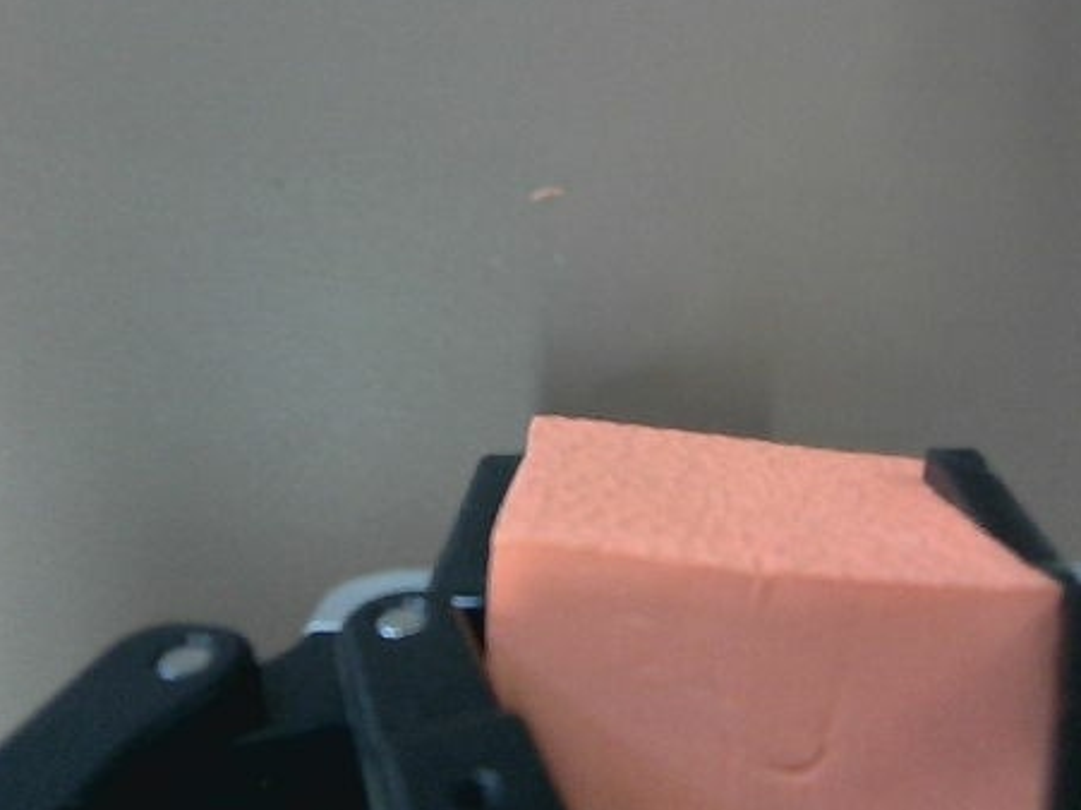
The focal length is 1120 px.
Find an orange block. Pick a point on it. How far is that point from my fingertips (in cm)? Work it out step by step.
Where the fingertips would meet: pixel (730, 522), depth ~ 15.9 cm
Orange block: pixel (751, 636), depth ~ 11.0 cm
Forward = object depth - fingertip depth = 11.0 - 15.9 = -4.9 cm
Right of the fingertips ~ -0.2 cm
Down from the fingertips ~ -0.1 cm
Total distance = sqrt(forward**2 + right**2 + down**2) = sqrt((-4.9)**2 + (-0.2)**2 + (-0.1)**2) = 4.9 cm
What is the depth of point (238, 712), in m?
0.097
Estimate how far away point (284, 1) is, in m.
0.189
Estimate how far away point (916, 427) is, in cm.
18.8
